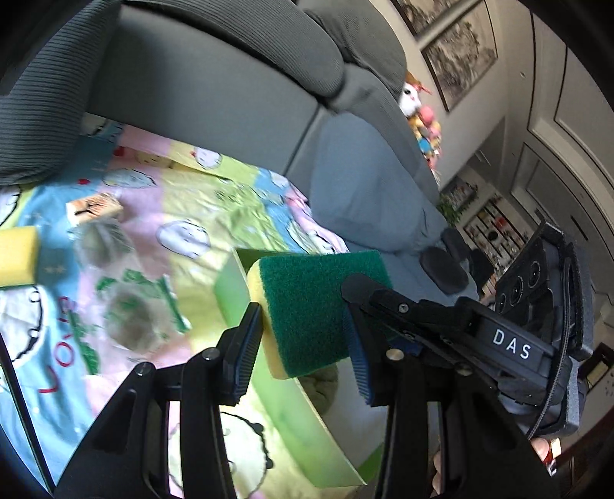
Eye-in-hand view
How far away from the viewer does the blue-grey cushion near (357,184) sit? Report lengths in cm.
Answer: That's 61.0 cm.
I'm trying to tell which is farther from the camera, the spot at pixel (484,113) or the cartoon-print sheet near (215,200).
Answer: That would be the spot at pixel (484,113).
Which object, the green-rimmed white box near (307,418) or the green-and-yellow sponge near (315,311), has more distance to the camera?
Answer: The green-rimmed white box is deeper.
